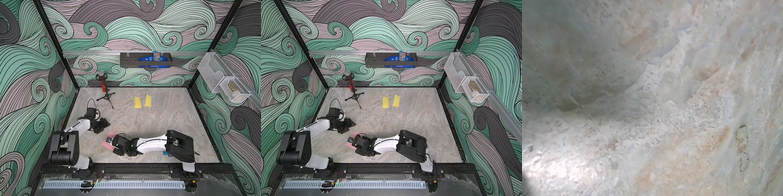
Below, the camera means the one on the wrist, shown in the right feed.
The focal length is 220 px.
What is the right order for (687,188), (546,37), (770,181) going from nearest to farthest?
(546,37), (687,188), (770,181)

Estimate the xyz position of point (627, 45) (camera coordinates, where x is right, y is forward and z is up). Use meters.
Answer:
(-0.013, 0.108, 0.024)

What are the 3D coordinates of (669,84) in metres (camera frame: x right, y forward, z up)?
(0.009, 0.136, 0.007)

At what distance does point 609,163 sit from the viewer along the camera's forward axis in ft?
0.402

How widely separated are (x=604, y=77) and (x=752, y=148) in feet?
0.594

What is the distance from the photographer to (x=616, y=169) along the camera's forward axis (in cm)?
12.8

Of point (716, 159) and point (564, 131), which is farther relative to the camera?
point (716, 159)

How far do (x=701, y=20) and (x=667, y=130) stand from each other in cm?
6.5

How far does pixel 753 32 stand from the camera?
0.175m

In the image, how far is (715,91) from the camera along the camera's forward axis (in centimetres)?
16.7

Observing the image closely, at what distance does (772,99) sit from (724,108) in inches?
2.80

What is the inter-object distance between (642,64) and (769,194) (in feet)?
0.885

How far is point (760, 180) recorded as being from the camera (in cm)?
27.2

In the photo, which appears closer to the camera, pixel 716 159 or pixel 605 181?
pixel 605 181

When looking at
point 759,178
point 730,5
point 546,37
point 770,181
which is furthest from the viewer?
point 770,181

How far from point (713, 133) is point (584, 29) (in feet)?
0.416

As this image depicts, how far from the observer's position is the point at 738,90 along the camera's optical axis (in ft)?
0.607

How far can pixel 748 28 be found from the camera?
16.9 cm

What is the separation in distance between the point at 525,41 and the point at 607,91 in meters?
0.043

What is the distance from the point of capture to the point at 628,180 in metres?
0.137

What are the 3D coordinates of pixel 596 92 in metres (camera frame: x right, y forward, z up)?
(-0.028, 0.104, 0.002)

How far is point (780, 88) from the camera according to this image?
0.758 ft

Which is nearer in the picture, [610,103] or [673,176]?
[610,103]
